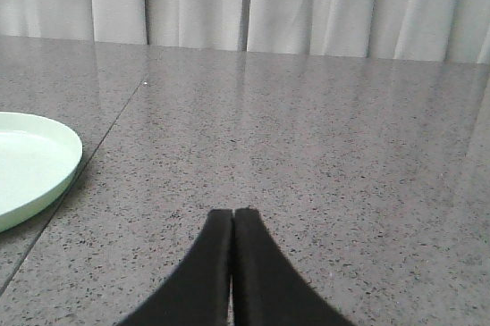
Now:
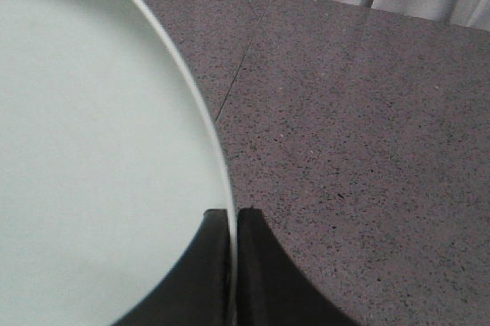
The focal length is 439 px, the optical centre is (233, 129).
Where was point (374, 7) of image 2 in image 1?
[248, 50]
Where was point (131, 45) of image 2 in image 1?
out of view
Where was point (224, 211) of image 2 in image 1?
on the gripper
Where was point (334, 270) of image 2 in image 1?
[232, 178]
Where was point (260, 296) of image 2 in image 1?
on the gripper
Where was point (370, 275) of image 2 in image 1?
[262, 177]
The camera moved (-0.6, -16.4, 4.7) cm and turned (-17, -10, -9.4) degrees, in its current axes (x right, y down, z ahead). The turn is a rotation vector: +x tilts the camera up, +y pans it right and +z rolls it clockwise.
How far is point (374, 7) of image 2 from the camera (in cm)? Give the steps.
In image 1: (248, 50)
Lens distortion: small
With the camera's turn undone = (248, 50) rotated by (17, 10, 9.4) degrees = (358, -89)
Shift in y = -89 - 7 = -96 px
Pixels from centre = -89 - 129 = -218 px
Depth = (focal length × move down - pixels from centre × move ahead) / shift = (439 × (-16.4) - (-218) × 4.7) / (-96) = (-7199.6 - (-1024.6)) / (-96) = -6175 / (-96) = 64.3 cm
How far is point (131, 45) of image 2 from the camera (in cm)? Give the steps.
In image 1: out of view, so can't triangulate
Depth ≈ 13.1 cm
